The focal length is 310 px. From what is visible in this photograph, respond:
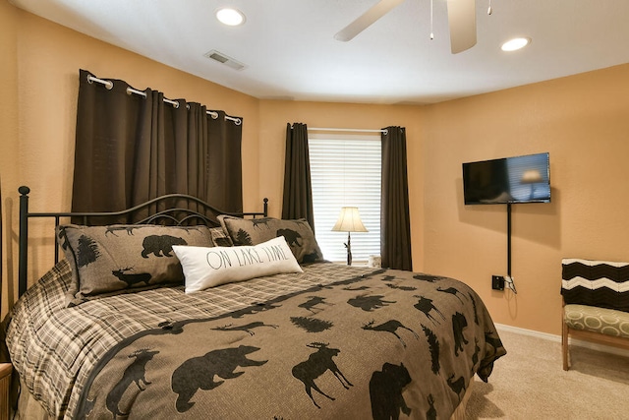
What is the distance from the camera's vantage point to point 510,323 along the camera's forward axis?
10.5 feet

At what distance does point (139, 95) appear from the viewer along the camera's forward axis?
240cm

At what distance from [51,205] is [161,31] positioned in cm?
137

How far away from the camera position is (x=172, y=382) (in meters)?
0.79

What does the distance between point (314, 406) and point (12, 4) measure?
2.73 metres

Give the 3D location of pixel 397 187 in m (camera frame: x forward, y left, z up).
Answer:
(3.54, -0.95, 0.26)

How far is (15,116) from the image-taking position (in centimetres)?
186

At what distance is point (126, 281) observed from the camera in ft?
5.35

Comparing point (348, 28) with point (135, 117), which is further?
point (135, 117)

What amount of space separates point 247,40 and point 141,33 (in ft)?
2.39

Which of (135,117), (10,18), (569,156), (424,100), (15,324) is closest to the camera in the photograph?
(15,324)

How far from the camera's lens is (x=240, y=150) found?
127 inches

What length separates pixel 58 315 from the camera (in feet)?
4.40

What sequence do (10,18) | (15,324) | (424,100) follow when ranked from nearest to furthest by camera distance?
(15,324), (10,18), (424,100)

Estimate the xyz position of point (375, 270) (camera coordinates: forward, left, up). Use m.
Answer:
(2.23, -0.44, -0.44)

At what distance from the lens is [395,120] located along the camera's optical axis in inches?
146

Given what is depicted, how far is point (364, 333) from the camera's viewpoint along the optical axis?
43.1 inches

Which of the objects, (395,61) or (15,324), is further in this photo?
(395,61)

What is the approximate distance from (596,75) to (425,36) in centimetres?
180

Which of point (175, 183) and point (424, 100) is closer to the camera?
point (175, 183)

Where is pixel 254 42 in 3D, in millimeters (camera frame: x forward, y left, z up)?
(2289, 448, 1238)

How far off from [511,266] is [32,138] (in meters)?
4.11

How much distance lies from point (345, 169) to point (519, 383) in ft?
8.16
